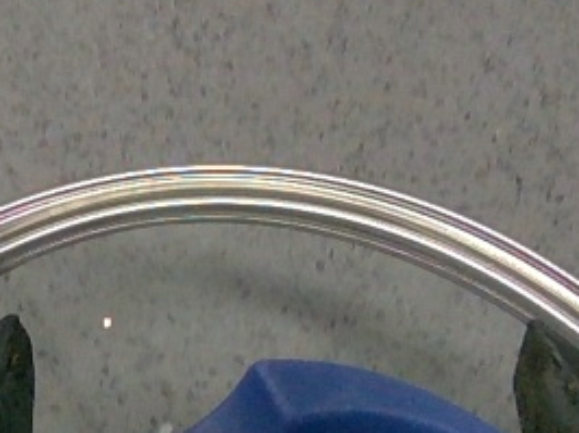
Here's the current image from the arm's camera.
From the point at (155, 20), how far is the point at (40, 64) in cm?
Answer: 4.4
Pick the farther one: the point at (495, 162) or the point at (90, 270).
Answer: point at (495, 162)
What distance separates the point at (388, 310) from the camera in cm?
Answer: 23.4
From the camera's point of view, is the point at (51, 175) more than 18 centimetres away?
Answer: yep
i need the depth for the point at (40, 64)
In cm, please.
Answer: 27.5
closer to camera: the point at (155, 20) or the point at (153, 403)?
Answer: point at (153, 403)
Give an estimate of the distance between the point at (90, 270) and the point at (495, 162). In cm, please.
Answer: 12.7
